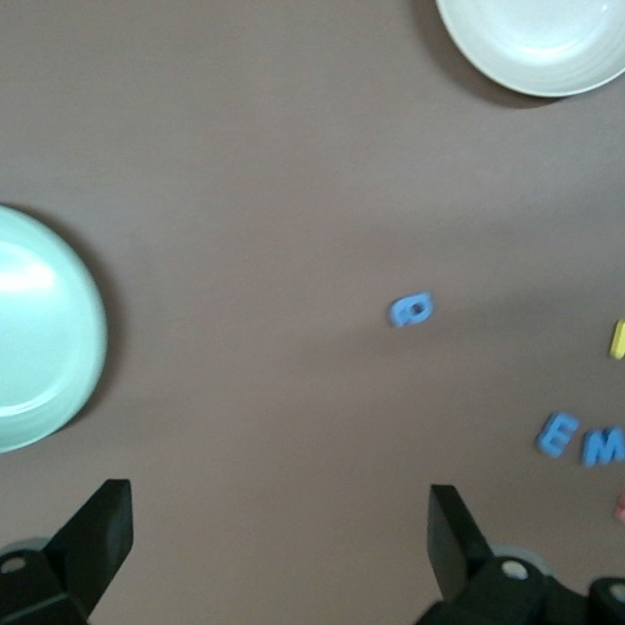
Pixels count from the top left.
| the pale mint-green round plate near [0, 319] L/R of the gripper | left |
| Wrist image vertical direction from the gripper axis for the pale mint-green round plate | up |
| camera depth of the pale mint-green round plate (centimeters) | 40.6 |
